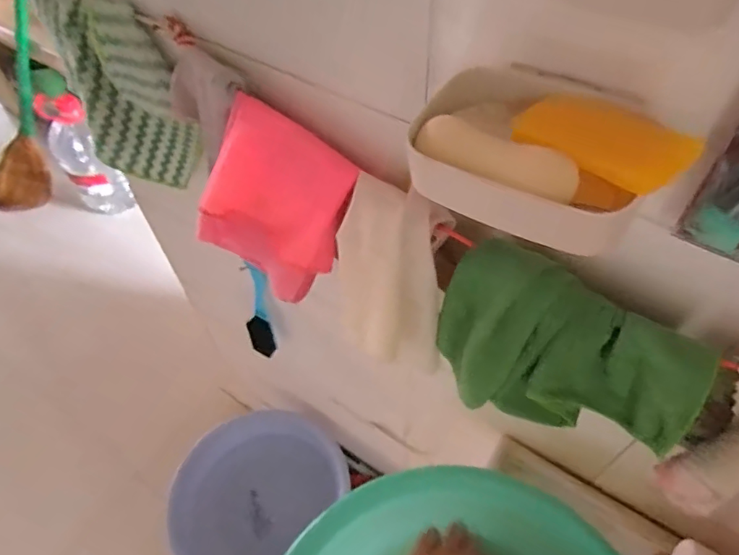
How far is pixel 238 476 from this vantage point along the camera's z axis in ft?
3.54

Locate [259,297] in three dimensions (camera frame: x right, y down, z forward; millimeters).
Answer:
(-163, 29, 794)

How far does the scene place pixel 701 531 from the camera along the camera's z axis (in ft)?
1.55

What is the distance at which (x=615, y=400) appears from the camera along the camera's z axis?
1.166 ft

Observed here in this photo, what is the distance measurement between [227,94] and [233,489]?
0.87 meters

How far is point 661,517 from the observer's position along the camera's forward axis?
50.9 cm

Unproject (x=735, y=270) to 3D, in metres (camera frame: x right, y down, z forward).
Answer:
(0.231, -0.004, 0.318)

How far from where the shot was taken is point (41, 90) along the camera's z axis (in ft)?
5.67

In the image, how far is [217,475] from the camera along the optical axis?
3.474 ft

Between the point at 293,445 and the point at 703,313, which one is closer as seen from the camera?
the point at 703,313

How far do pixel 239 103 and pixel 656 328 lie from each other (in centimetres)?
35.7

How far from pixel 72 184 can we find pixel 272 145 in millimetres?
1739

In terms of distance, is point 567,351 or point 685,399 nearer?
point 685,399

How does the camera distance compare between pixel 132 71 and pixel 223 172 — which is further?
pixel 132 71

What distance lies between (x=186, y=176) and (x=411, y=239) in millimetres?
371

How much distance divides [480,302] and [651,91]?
0.17 metres

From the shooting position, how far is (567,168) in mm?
246

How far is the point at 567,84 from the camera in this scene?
0.28m

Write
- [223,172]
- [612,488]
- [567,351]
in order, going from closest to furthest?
[567,351] < [223,172] < [612,488]

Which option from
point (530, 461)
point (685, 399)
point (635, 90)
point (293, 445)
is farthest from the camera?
point (293, 445)

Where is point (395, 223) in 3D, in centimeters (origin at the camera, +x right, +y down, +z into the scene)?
(1.9, -3.9, 37.9)

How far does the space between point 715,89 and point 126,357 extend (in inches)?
67.30

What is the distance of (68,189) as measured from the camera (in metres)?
1.92
